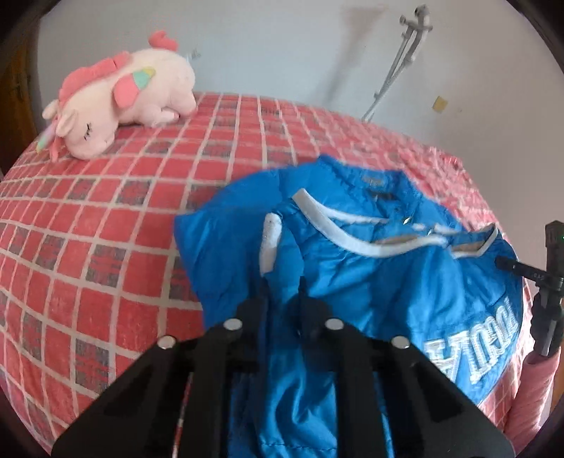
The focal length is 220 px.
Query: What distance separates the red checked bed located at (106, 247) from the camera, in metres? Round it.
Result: About 0.16 m.
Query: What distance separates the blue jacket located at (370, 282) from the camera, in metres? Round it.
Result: About 0.15 m.
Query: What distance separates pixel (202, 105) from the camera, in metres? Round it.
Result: About 0.39 m.
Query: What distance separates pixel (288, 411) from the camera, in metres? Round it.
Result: About 0.09 m.
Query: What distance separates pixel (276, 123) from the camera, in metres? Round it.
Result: About 0.39 m.
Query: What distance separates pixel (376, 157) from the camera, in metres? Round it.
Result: About 0.41 m.
